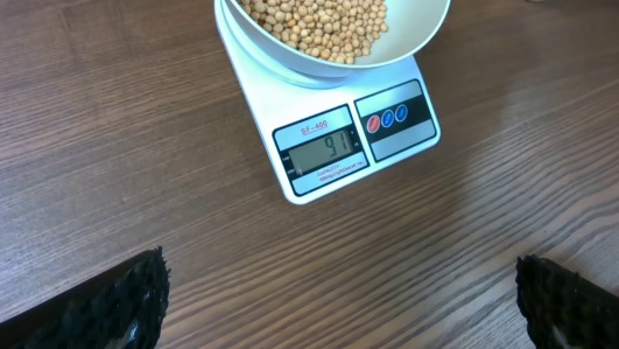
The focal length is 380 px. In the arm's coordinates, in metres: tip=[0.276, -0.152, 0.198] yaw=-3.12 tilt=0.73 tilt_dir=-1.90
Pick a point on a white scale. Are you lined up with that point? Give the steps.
White scale: at (342, 126)
Spot straight below the gripper: (268, 239)
Offset right in the picture ≈ 0.052 m
Offset up in the picture ≈ 0.089 m
Picture right, in the arm's axes = (cos(yaw), sin(yaw)) = (cos(-3.12), sin(-3.12)) = (-1.000, -0.022)
Picture up, in the arm's axes = (-sin(yaw), cos(yaw)) = (0.022, -1.000)
Move = offset right × picture right + offset up × picture up = 0.052 × (-1.000, -0.022) + 0.089 × (0.022, -1.000) = (-0.050, -0.090) m
Goal = tip + move = (0.276, -0.152) + (-0.050, -0.090) = (0.226, -0.242) m
Distance to move = √((-0.050)² + (-0.090)²) = 0.103 m
Lined up (within 0.02 m)? 0.103 ≥ 0.02, so no
